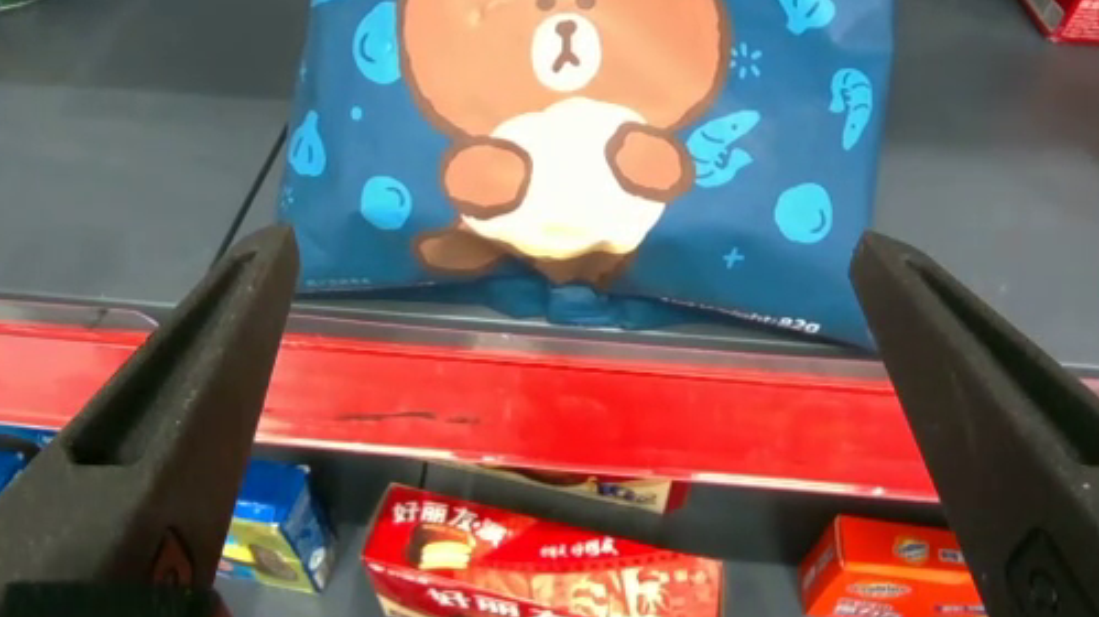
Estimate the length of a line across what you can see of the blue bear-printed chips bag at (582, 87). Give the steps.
True span ~ 16.4 cm
Edges: (301, 68), (879, 109)
Apparent span = sqrt((879 - 301)**2 + (109 - 68)**2) = 579 px
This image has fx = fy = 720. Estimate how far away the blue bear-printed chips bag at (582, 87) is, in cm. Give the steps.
Depth = focal length * true span / apparent span = 720 * 16.4 / 579 = 20.4 cm
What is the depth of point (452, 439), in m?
0.246
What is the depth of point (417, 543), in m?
0.504
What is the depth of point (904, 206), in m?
0.275
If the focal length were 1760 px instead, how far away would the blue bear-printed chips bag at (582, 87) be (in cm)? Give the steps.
Depth = focal length * true span / apparent span = 1760 * 16.4 / 579 = 49.9 cm
